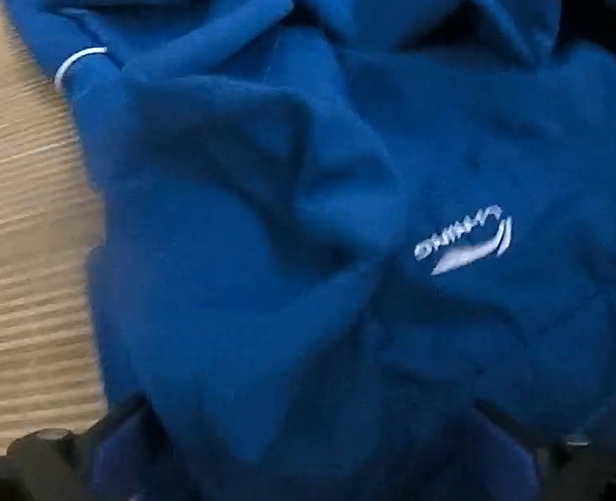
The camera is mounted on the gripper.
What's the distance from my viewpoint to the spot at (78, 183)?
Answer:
0.262 meters
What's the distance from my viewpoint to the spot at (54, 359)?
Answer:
0.211 meters
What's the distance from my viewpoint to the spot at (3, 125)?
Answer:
0.297 meters
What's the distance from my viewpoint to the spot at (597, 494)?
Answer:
0.074 meters
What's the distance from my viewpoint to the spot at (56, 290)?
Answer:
0.228 meters
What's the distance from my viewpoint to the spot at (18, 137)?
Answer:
0.289 meters
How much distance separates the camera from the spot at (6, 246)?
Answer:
0.245 meters
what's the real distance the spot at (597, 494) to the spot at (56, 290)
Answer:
0.212 meters
